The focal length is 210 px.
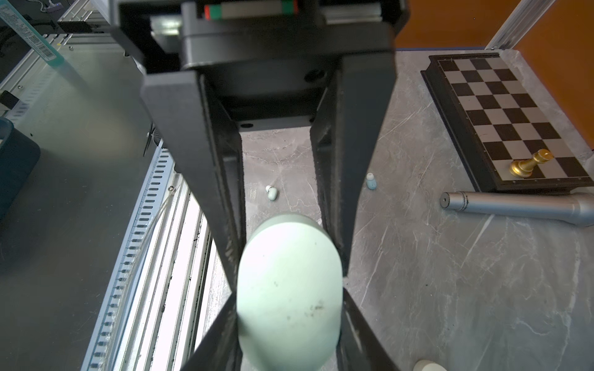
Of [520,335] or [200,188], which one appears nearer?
[200,188]

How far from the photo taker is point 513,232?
1.101 ft

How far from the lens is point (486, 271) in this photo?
0.311 m

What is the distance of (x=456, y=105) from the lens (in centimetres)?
40.8

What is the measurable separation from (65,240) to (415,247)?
571mm

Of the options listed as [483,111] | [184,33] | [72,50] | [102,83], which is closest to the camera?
[184,33]

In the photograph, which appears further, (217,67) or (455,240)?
(455,240)

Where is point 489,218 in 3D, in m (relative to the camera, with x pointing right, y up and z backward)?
(0.333, -0.062, -0.346)

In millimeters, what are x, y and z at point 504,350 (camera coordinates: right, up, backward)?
(278, -208, -270)

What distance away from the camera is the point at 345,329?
76mm

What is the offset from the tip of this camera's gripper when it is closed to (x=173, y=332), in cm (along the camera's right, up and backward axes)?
(-16.0, -14.8, -19.3)

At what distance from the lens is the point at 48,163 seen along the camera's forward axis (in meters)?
0.410

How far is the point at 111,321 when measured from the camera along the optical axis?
293 millimetres

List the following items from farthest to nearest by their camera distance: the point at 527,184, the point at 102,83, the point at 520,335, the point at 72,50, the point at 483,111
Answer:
the point at 72,50 > the point at 102,83 > the point at 483,111 > the point at 527,184 > the point at 520,335

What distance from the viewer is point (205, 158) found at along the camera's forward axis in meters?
0.071

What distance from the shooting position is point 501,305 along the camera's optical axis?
0.957ft

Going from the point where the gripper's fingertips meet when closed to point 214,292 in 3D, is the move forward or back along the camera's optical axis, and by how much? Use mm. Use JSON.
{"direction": "forward", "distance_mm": 213}

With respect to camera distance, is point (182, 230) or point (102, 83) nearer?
point (182, 230)

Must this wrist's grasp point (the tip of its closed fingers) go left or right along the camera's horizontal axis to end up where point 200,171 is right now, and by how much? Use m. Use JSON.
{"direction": "left", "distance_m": 0.030}

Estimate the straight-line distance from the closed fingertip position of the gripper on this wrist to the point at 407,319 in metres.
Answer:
0.284

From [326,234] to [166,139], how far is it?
0.064 metres

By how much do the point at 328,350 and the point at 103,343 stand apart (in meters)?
0.368

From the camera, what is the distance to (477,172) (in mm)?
365

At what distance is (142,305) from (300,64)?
0.380 metres

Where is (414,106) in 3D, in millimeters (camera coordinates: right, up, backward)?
(274, 150, -457)

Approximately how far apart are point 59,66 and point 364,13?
32.11 inches

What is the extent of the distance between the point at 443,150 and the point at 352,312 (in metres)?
0.443
